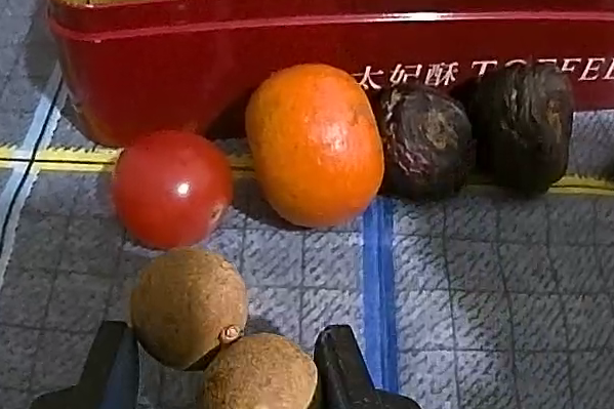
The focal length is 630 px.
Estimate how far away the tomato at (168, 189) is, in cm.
15.4
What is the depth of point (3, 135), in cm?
19.5
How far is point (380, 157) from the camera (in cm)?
15.1
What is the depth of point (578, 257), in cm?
15.9
